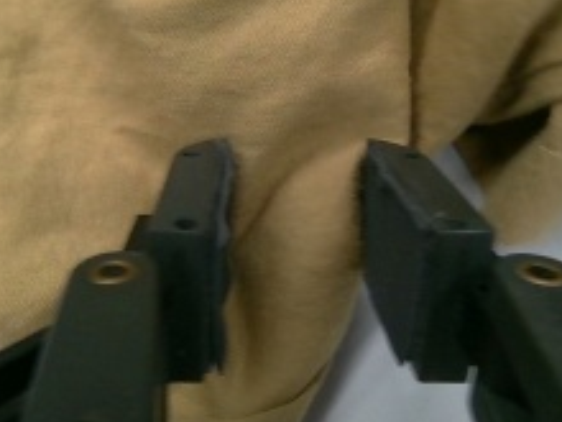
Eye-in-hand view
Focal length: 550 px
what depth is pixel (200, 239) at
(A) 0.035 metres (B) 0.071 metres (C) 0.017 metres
(B) 0.071 metres
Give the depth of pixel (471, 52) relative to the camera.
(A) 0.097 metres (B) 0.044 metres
(A) 0.097 metres
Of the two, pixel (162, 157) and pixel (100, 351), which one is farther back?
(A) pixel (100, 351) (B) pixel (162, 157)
(B) pixel (162, 157)
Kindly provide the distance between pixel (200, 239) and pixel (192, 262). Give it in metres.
0.003 metres.
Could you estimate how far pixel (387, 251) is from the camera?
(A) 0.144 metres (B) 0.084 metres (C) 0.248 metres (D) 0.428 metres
(B) 0.084 metres
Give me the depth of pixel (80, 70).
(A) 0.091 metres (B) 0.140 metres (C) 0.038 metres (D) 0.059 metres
(A) 0.091 metres
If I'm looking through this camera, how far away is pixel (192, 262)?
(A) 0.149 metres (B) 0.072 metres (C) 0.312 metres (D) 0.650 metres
(B) 0.072 metres
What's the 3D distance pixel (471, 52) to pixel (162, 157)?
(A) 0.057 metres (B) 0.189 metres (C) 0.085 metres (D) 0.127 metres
(A) 0.057 metres
